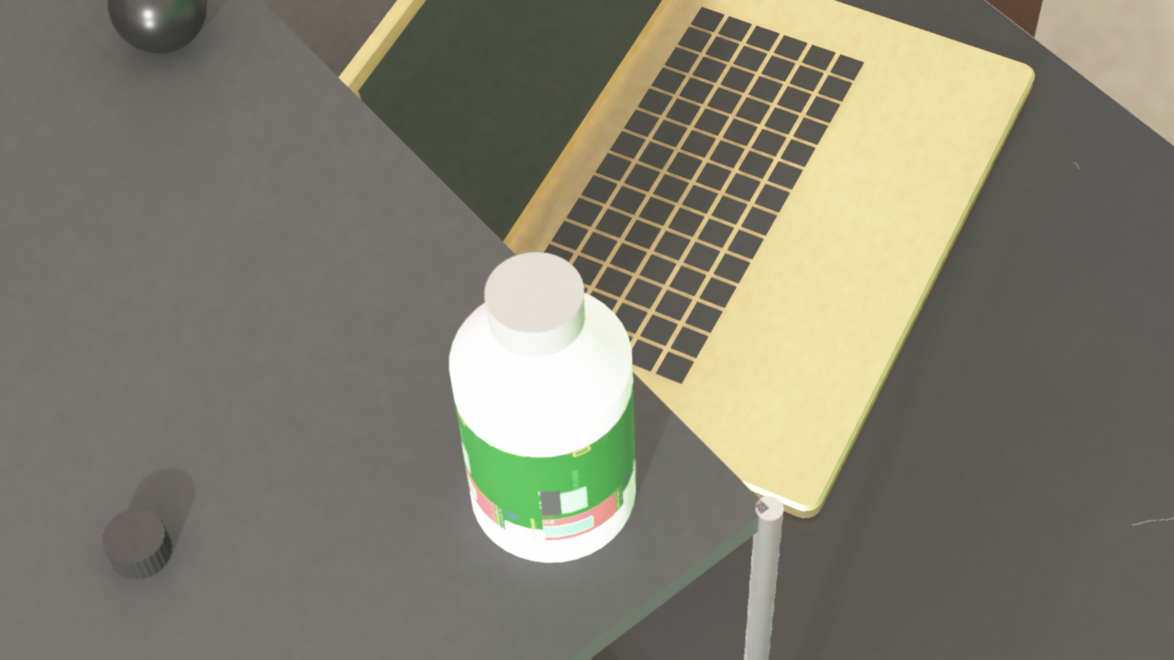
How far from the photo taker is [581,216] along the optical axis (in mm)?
1143

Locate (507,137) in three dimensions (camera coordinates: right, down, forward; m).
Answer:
(-0.045, -0.108, 1.092)

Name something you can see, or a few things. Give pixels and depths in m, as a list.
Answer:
- cap [137, 544]: 0.662 m
- bottle [546, 412]: 0.596 m

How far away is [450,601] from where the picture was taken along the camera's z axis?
2.162 ft

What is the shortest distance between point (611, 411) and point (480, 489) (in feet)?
0.215

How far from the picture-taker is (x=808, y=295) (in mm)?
1107

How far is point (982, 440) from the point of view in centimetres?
106.3

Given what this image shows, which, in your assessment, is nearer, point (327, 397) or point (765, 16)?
point (327, 397)

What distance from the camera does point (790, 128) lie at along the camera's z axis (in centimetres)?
117.6

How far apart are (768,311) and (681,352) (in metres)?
0.057

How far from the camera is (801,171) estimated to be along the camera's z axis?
3.795 ft

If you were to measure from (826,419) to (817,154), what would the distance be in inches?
7.35

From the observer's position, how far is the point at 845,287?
1.109 metres

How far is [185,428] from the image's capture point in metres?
0.702

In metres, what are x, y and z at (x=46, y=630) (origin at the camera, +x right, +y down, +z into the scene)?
(-0.183, 0.102, 0.658)

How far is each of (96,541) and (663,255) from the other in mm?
512

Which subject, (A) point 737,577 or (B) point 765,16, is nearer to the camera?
(A) point 737,577

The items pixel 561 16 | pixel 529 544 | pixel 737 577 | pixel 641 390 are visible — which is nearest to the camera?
pixel 529 544
